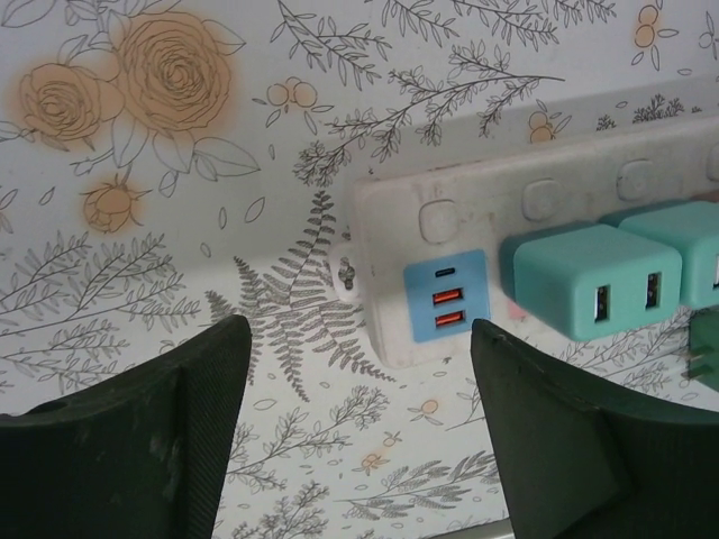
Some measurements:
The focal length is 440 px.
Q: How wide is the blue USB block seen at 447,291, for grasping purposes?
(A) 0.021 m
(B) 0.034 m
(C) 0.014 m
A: B
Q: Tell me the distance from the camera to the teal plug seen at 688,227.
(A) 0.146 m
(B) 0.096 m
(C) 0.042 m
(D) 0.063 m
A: A
